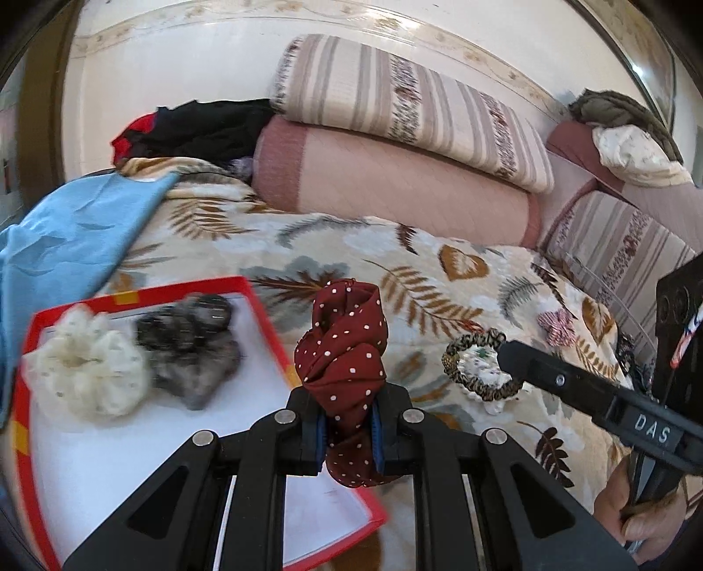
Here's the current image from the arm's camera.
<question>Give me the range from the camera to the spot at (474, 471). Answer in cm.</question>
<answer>6.3 centimetres.</answer>
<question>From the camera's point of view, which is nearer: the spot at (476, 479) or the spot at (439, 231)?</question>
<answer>The spot at (476, 479).</answer>
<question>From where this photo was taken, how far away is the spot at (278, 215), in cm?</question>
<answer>47.5 centimetres.</answer>
